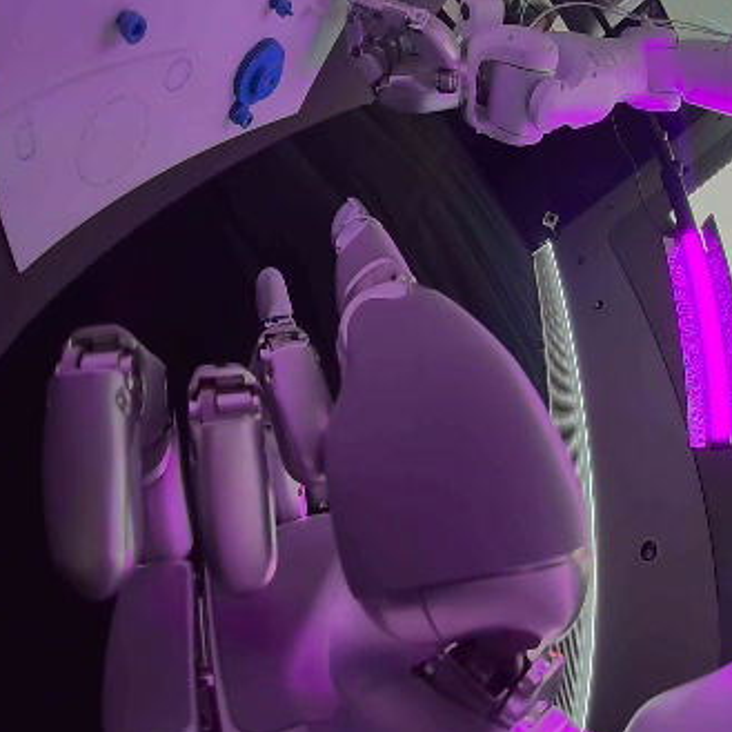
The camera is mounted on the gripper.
**Question:** How far does the camera sit from the point at <486, 236>?
**Answer:** approximately 1931 mm

**Question:** camera to the point at <512, 250> distance pls
**Answer:** approximately 2322 mm

**Question:** Say the depth of the point at <143, 127>.
**Answer:** approximately 159 mm

